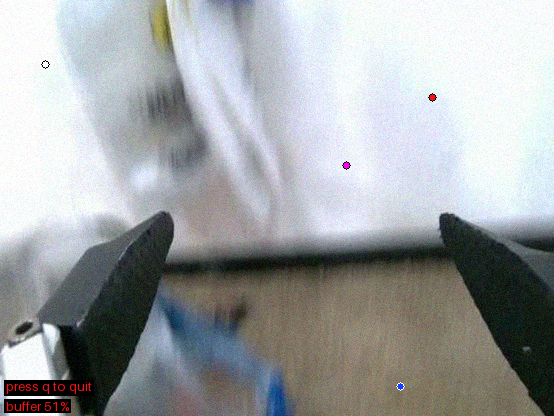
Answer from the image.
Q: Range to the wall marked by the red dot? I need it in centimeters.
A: 42.0cm
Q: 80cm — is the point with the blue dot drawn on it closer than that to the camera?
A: yes
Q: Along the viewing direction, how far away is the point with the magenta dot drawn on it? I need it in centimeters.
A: 48.2cm
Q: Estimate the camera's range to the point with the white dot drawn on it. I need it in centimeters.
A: 48.6cm
